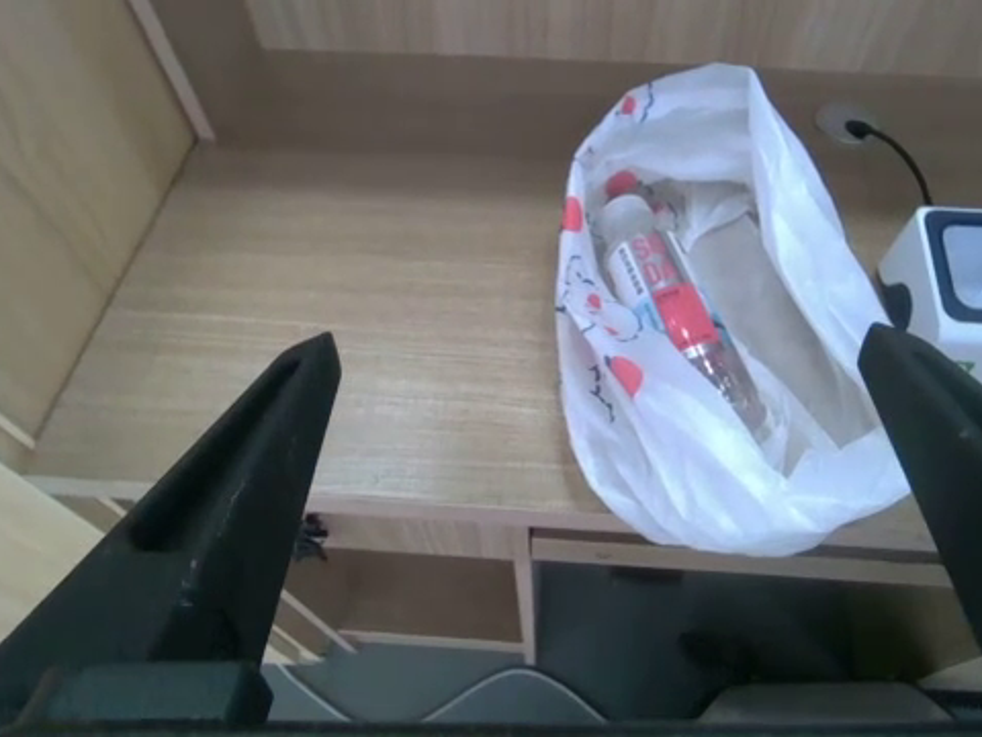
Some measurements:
Looking at the image, the bag at (723, 494) is positioned relative to the bottle in this vertical direction: down.
The direction the bag at (723, 494) must move sideways to be horizontally centred in the image is left.
To be horizontally centred in the photo, the bottle would need to move left.
